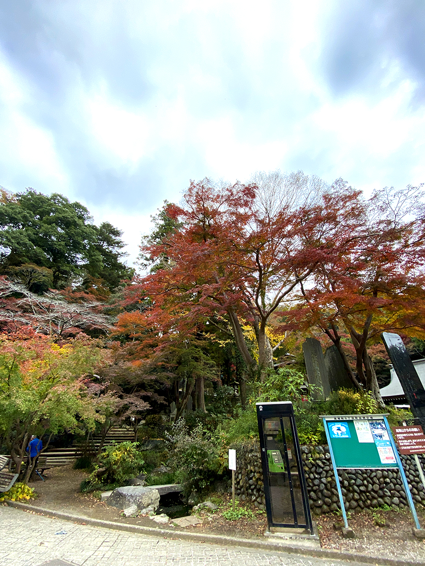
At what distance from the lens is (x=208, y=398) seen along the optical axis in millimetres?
15117

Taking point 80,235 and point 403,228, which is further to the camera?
point 80,235

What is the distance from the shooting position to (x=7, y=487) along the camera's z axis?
621 centimetres

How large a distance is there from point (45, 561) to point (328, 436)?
4587 millimetres

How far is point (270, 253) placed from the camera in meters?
7.88

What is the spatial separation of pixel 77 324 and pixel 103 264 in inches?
432

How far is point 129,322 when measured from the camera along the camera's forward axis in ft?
38.5

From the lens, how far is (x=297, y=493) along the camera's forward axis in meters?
4.76

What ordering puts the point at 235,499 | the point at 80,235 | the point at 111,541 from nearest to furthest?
the point at 111,541, the point at 235,499, the point at 80,235

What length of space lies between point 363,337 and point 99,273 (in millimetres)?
21649

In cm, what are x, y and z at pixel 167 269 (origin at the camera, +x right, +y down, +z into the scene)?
(-166, -50, 975)

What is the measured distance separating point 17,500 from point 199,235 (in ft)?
28.3

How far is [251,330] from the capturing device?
1448 cm

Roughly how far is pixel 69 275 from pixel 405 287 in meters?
20.1

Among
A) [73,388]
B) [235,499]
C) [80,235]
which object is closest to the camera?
[235,499]

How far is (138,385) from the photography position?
13.2 metres

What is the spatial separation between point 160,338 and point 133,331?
9.84 feet

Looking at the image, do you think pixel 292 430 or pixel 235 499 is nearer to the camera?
pixel 292 430

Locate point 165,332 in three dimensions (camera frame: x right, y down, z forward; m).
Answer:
(-2.02, 2.15, 11.37)

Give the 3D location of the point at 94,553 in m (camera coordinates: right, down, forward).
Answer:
(-1.71, 3.92, 3.77)

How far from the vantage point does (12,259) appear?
17.2 metres

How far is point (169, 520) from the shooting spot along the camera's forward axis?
5.35m
